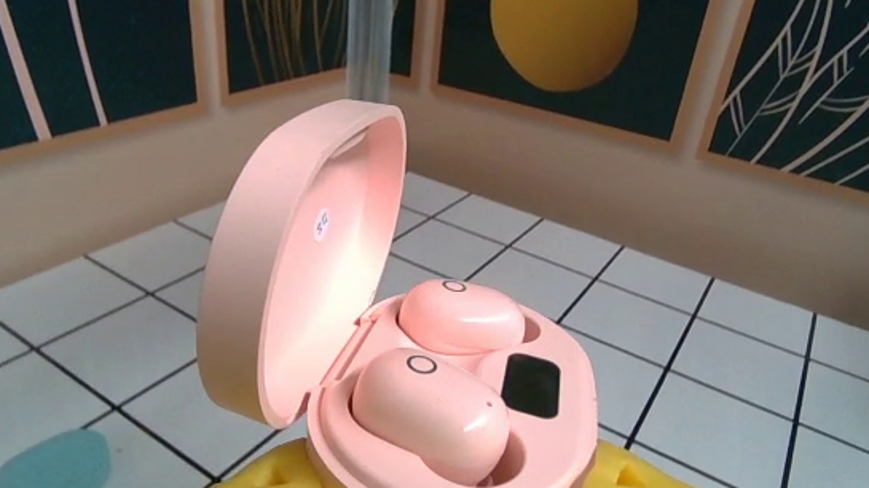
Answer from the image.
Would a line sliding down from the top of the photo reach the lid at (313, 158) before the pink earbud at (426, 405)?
yes
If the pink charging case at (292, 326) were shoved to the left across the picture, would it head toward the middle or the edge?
the edge
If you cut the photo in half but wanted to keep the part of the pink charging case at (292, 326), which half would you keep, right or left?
left
